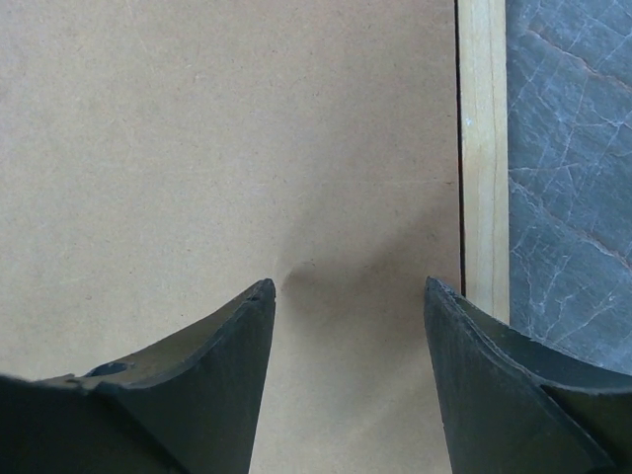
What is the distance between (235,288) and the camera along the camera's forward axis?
0.571 ft

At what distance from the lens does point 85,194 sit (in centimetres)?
18.0

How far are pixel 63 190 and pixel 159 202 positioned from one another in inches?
1.61

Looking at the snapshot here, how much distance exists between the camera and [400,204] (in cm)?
15.8

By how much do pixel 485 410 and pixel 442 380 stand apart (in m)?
0.038

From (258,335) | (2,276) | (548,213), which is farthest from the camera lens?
(2,276)

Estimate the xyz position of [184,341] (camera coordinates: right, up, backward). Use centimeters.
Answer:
(-2.8, -2.2, -9.3)

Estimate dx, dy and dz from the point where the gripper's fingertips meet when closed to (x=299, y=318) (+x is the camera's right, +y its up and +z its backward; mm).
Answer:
(-18, -15, -24)

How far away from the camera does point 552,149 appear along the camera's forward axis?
0.145 metres

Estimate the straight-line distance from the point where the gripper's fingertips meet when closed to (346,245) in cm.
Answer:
2.2

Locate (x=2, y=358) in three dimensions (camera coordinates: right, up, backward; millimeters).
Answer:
(-141, -55, -204)

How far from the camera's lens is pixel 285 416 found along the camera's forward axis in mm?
181

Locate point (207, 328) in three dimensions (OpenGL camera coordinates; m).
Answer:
(-0.025, -0.021, -0.100)

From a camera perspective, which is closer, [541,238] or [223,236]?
[541,238]

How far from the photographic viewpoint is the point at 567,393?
0.159 ft

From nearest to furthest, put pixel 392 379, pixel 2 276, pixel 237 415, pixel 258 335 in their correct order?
pixel 237 415 < pixel 258 335 < pixel 392 379 < pixel 2 276

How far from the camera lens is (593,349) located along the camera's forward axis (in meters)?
0.153

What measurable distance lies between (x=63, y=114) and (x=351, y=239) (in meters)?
0.122

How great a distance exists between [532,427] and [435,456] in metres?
0.132

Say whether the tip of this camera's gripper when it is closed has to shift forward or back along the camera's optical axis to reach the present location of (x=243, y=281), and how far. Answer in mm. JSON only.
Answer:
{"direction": "forward", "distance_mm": 24}

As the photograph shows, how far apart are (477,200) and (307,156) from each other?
6.5 cm

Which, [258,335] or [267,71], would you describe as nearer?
[258,335]

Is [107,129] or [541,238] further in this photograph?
[107,129]

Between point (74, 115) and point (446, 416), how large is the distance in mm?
172

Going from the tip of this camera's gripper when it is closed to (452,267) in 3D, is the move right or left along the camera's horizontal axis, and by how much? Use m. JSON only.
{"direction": "right", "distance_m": 0.041}

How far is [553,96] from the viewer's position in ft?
0.466

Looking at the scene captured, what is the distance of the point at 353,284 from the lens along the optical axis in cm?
16.6
